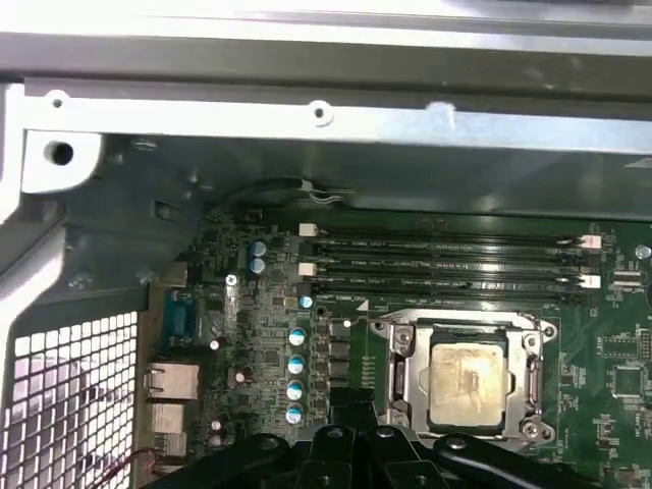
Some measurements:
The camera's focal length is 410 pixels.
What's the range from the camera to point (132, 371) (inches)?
7.2 in
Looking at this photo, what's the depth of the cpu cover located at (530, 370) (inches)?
8.5 in
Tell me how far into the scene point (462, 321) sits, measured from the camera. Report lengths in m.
0.219 m
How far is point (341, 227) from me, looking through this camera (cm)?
22.3 cm
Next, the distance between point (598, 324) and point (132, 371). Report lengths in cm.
24.3 cm
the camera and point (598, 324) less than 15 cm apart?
no
